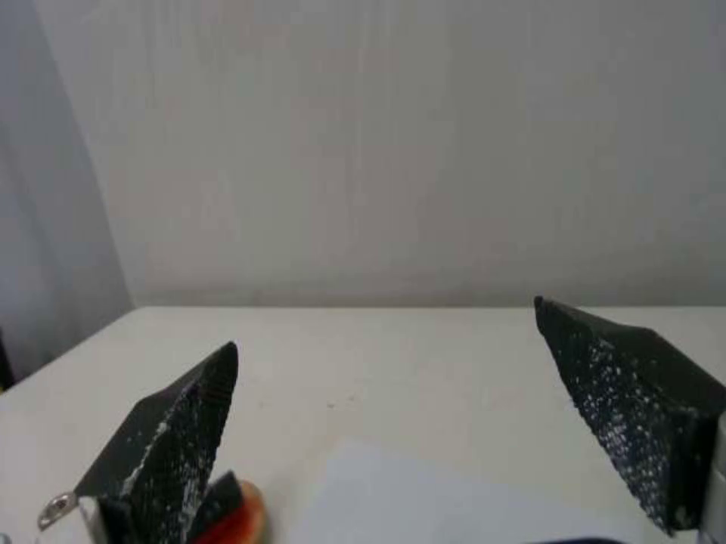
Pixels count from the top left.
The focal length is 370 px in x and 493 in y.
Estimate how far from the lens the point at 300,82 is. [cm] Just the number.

41.7

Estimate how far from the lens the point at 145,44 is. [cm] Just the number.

47.9

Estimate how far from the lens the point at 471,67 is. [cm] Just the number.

35.1

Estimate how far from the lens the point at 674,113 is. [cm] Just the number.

30.6

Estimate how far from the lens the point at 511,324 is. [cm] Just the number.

39.0

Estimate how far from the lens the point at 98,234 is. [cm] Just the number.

63.0

